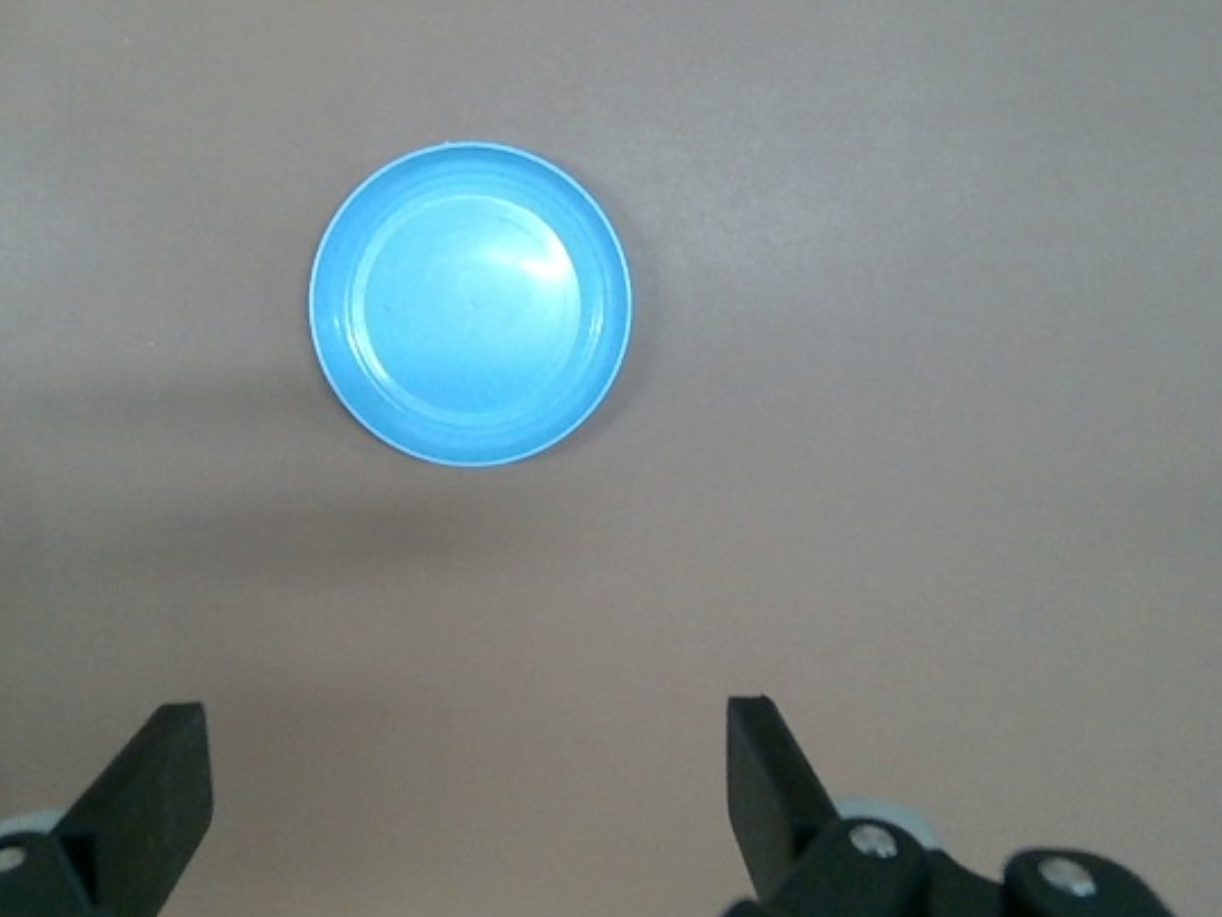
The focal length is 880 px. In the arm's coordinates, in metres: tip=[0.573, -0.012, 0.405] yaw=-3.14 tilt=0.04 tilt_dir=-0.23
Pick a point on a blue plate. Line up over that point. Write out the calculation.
Blue plate: pixel (467, 290)
Where the gripper would land: (527, 423)
Offset right in the image ≈ -0.037 m
Offset up in the image ≈ 0.083 m
Image right, in the arm's axes = (cos(yaw), sin(yaw)) = (cos(-3.14), sin(-3.14)) = (-1.000, -0.002)
Image up, in the arm's axes = (-sin(yaw), cos(yaw)) = (0.002, -1.000)
Move = offset right * image right + offset up * image up = -0.037 * (-1.000, -0.002) + 0.083 * (0.002, -1.000) = (0.037, -0.083) m
Goal = tip + move = (0.573, -0.012) + (0.037, -0.083) = (0.610, -0.095) m
Distance to move = sqrt(0.037^2 + (-0.083)^2) = 0.091 m
Lined up already (within 0.02 m)? 0.091 >= 0.02, so no
